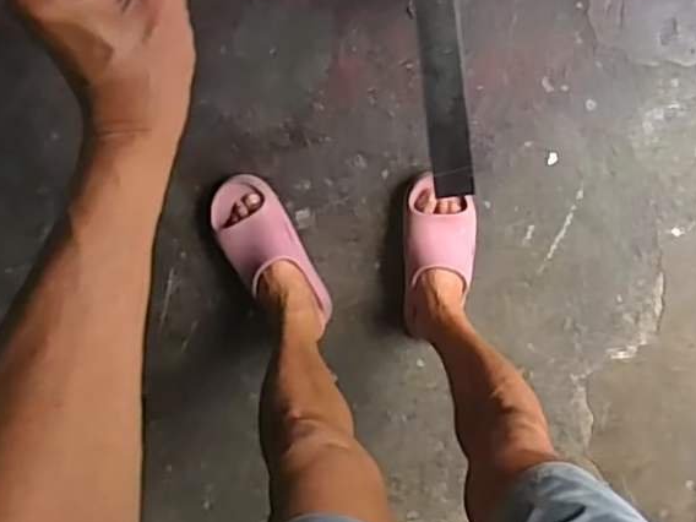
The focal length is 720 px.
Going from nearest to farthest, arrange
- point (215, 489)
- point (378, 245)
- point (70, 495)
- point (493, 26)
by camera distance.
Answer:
point (70, 495), point (493, 26), point (378, 245), point (215, 489)

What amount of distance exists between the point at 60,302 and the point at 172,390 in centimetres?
106.2

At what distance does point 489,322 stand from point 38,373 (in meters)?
1.041

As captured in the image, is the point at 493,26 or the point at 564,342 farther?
the point at 564,342

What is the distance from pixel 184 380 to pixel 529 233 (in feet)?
2.177

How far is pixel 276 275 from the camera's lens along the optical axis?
118.3 centimetres

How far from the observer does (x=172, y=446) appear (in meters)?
1.405

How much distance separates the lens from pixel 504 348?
130.0 centimetres

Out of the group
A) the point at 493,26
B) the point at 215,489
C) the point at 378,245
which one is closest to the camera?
the point at 493,26

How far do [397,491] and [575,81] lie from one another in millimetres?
804

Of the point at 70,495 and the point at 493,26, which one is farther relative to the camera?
the point at 493,26

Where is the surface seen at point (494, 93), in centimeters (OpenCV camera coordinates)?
(24.9, -28.3, 117.7)

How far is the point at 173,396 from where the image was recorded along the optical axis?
1.367 m

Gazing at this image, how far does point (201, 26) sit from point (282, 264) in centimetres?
40.2

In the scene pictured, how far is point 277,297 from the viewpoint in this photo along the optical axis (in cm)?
117.9

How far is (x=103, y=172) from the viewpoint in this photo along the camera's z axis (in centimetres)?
35.3

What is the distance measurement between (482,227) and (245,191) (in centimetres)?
40.3

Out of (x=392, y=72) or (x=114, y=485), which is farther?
(x=392, y=72)

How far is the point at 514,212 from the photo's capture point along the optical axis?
1233 mm

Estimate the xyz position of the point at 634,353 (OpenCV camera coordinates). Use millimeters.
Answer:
(524, 165, 1310)

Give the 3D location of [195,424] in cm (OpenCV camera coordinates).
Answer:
(-26.6, 28.3, 138.5)

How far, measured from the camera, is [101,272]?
1.135ft

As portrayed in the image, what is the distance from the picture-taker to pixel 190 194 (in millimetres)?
1237
